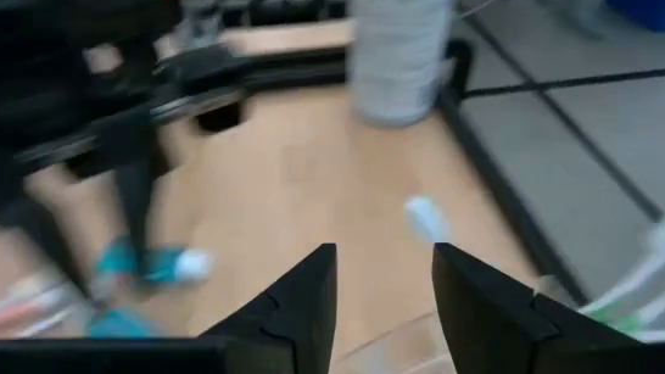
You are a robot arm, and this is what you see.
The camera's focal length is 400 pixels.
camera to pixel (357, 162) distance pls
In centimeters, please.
43.9 cm.

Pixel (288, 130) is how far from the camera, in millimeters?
477 mm.

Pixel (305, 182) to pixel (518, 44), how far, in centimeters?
238.7 cm.

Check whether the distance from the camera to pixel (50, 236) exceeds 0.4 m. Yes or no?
No.

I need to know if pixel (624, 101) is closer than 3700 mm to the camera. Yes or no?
Yes.

